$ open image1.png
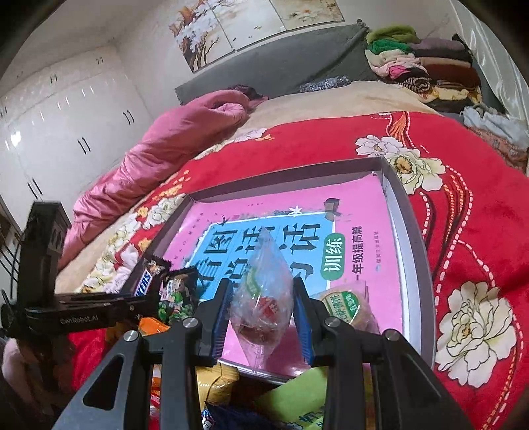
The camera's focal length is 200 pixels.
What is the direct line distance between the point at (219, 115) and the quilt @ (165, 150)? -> approximately 0.276 m
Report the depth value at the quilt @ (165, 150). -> approximately 0.665 m
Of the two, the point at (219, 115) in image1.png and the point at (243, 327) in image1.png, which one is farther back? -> the point at (219, 115) in image1.png
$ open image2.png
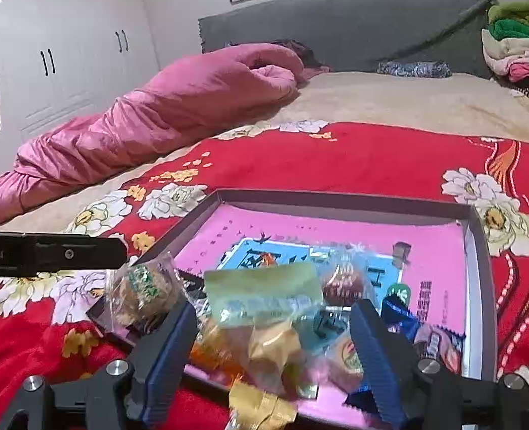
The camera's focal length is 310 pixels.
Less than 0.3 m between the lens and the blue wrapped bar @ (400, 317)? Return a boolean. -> true
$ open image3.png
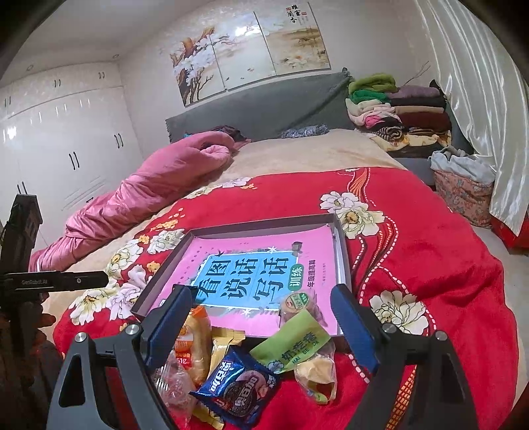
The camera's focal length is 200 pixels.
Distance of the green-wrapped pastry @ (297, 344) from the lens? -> approximately 0.161 m
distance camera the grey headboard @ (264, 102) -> approximately 1.788 m
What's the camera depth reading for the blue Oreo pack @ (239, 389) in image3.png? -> approximately 0.135 m
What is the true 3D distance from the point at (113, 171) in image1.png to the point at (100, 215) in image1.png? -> approximately 0.240 m
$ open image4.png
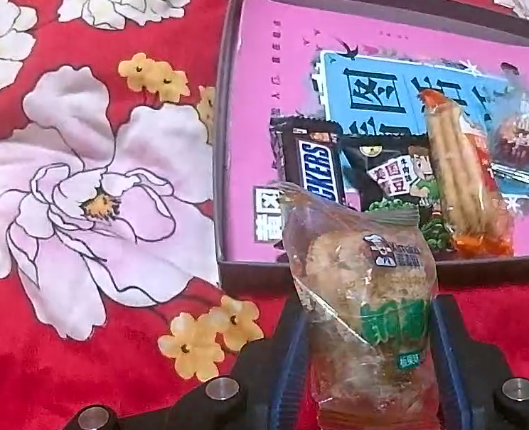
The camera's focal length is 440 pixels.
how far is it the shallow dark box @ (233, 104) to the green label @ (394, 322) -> approximately 0.178 m
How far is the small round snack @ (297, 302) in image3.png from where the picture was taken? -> approximately 0.210 m
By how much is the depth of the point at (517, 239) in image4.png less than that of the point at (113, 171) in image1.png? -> 0.478 m
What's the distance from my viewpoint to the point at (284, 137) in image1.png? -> approximately 0.452 m
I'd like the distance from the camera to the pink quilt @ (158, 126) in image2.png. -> approximately 0.765 m
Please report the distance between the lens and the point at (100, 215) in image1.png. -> approximately 0.593 m
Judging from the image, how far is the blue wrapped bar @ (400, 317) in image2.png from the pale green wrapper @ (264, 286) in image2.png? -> approximately 0.090 m
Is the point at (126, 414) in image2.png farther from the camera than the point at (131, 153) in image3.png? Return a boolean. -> false
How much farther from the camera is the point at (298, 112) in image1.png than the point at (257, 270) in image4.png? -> 0.534 m
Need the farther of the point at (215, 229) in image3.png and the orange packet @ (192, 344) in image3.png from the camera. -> the point at (215, 229) in image3.png
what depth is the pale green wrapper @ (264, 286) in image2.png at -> approximately 0.201 m
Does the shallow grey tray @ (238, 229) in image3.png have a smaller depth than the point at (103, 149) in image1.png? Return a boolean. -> true
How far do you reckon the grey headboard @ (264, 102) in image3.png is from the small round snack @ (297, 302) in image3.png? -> approximately 2.109 m
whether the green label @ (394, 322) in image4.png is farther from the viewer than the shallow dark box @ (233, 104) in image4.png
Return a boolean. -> false
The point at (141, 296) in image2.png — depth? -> approximately 0.219 m
